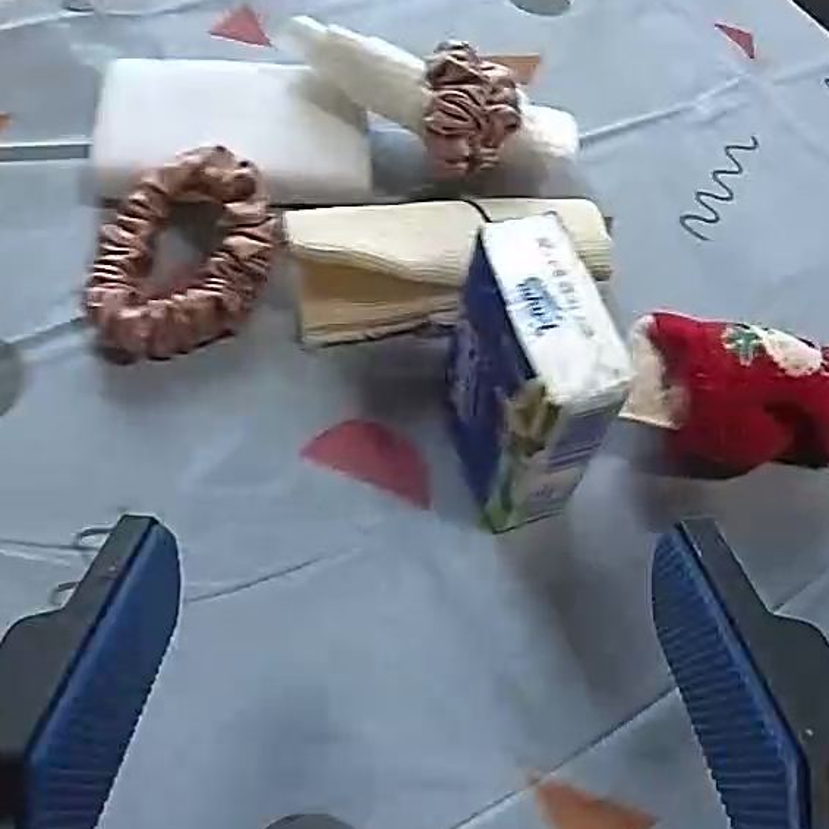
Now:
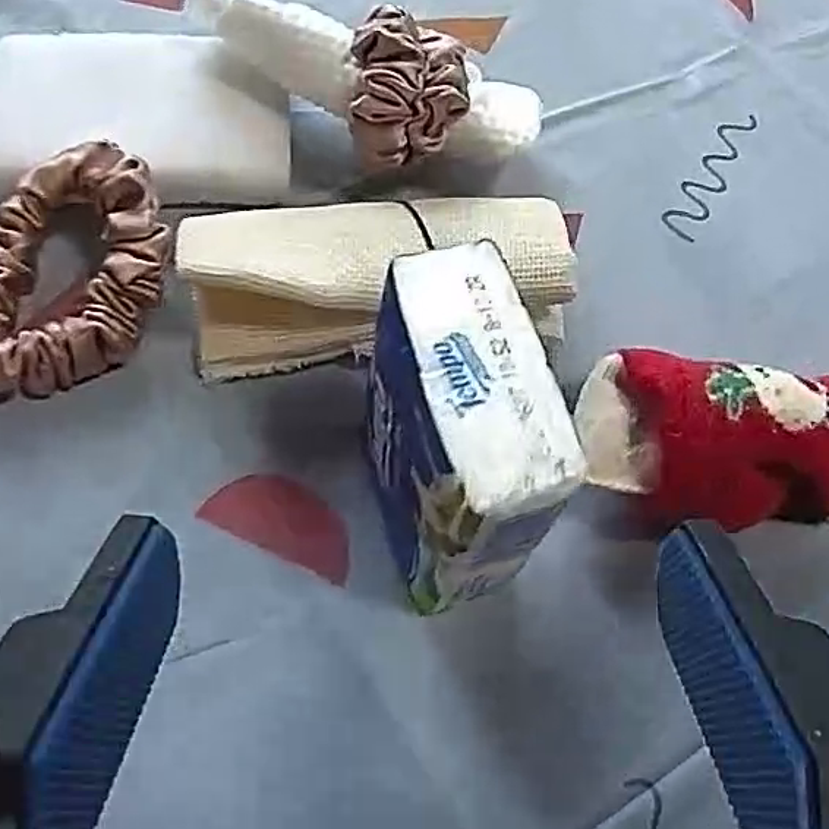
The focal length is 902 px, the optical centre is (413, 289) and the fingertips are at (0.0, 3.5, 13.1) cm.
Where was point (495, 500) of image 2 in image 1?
[571, 394]
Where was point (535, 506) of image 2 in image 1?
[600, 403]
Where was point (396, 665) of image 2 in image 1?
[471, 573]
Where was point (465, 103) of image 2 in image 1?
[518, 120]
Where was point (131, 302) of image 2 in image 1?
[246, 277]
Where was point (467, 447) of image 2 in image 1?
[547, 358]
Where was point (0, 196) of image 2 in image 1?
[123, 192]
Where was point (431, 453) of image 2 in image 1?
[517, 366]
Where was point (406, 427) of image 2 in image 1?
[492, 354]
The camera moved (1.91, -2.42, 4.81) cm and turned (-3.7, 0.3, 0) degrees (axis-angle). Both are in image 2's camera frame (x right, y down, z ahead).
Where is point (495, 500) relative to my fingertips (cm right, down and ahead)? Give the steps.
Match in image 1: (571, 394)
Lens distortion: small
Corrected for the turn = (571, 394) rotated by (3.7, -0.3, 0) degrees = (565, 335)
Disparity in y = 335 - 500 = -165 px
Pixels from centre = 335 - 289 = 46 px
Depth = (focal length * move down - pixels from centre * move ahead) / disparity = (902 * (-2.42) - 46 * 4.81) / (-165) = (-2182.84 - 221.26) / (-165) = -2404.1 / (-165) = 14.6 cm
Right of the camera = (x - centre x) * depth / focal length = (495 - 413) * 14.6 / 902 = 1.3 cm
Down from the camera = (y - centre y) * depth / focal length = (500 - 289) * 14.6 / 902 = 3.4 cm
From the fingertips = (right, down, depth) - fingertips = (1.3, 3.4, 14.6) - (0.0, 3.5, 13.1) = (1.3, -0.1, 1.5) cm
Between the fingers? maybe
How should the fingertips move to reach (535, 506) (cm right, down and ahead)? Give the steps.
Match in image 1: (600, 403)
Lens distortion: small
Corrected for the turn = (600, 403) rotated by (3.7, -0.3, 0) degrees = (594, 344)
Disparity in y = 344 - 506 = -162 px
Pixels from centre = 344 - 289 = 55 px
Depth = (focal length * move down - pixels from centre * move ahead) / disparity = (902 * (-2.42) - 55 * 4.81) / (-162) = (-2182.84 - 264.55) / (-162) = -2447.39 / (-162) = 15.1 cm
Right of the camera = (x - centre x) * depth / focal length = (535 - 413) * 15.1 / 902 = 2.0 cm
Down from the camera = (y - centre y) * depth / focal length = (506 - 289) * 15.1 / 902 = 3.6 cm
From the fingertips = (right, down, depth) - fingertips = (2.0, 3.6, 15.1) - (0.0, 3.5, 13.1) = (2.0, 0.1, 2.0) cm
Between the fingers? no
